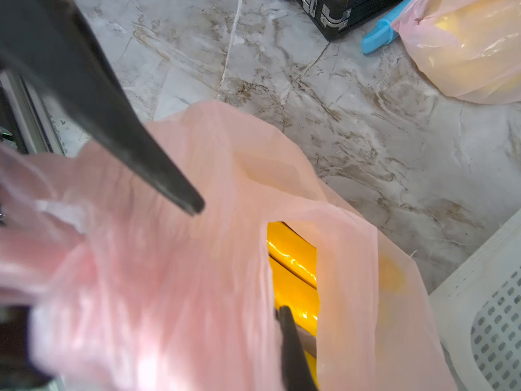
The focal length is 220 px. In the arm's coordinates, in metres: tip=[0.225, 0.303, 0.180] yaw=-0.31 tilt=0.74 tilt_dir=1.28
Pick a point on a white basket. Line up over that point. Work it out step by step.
White basket: pixel (514, 304)
Where the gripper would land: (281, 283)
Offset right in the image ≈ 0.257 m
Offset up in the image ≈ -0.018 m
Image right, in the arm's axes = (cos(yaw), sin(yaw)) = (cos(-0.31), sin(-0.31)) = (0.952, -0.305)
Image up, in the arm's axes = (-sin(yaw), cos(yaw)) = (0.305, 0.952)
Move = offset right × image right + offset up × image up = 0.257 × (0.952, -0.305) + (-0.018) × (0.305, 0.952) = (0.239, -0.096) m
New position = tip + move = (0.225, 0.303) + (0.239, -0.096) = (0.464, 0.207) m
Length of the move = √(0.239² + (-0.096)²) = 0.258 m
Already lined up (within 0.02 m)? 0.258 ≥ 0.02, so no
